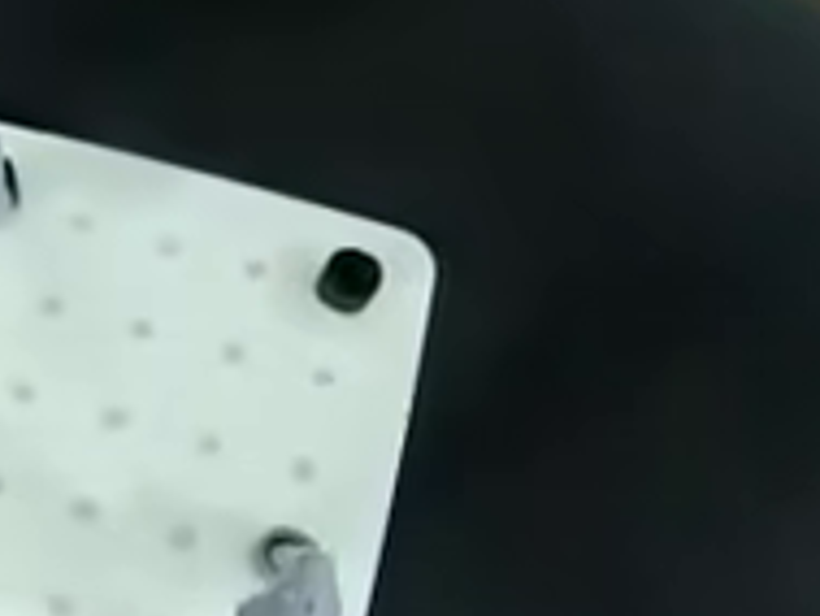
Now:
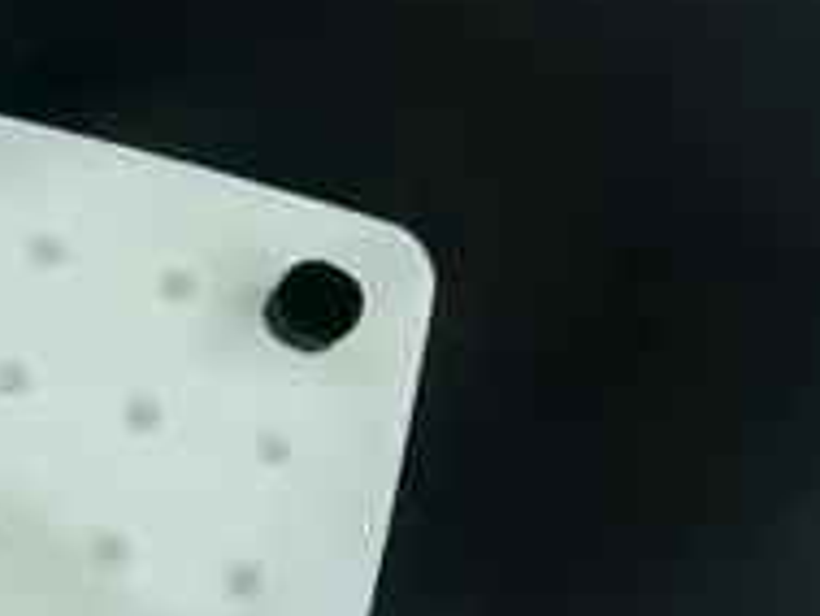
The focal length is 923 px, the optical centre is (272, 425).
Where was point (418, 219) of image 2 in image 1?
[430, 229]
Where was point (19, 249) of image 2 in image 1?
[148, 244]
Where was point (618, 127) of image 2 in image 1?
[575, 168]
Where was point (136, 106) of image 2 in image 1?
[225, 154]
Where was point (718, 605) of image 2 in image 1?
[664, 517]
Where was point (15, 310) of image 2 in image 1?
[146, 284]
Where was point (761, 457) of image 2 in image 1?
[696, 409]
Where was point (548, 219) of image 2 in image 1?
[521, 233]
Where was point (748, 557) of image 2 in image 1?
[688, 483]
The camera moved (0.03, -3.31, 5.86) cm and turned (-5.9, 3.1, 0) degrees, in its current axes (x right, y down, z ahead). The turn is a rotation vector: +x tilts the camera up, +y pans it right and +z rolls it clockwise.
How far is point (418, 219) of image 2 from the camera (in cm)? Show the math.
Match in image 1: (430, 229)
Lens distortion: small
Corrected for the turn = (430, 229) rotated by (5.9, -3.1, 0) degrees = (383, 129)
Parallax in y = 129 - 219 = -90 px
Pixels from centre = 129 - 425 = -296 px
Depth = (focal length * move down - pixels from centre * move ahead) / parallax = (923 * (-3.31) - (-296) * 5.86) / (-90) = (-3055.13 - (-1734.56)) / (-90) = -1320.57 / (-90) = 14.7 cm
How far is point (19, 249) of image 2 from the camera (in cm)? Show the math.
Match in image 1: (148, 244)
Lens distortion: too large to triangulate
Depth by eye ≈ 13.1 cm
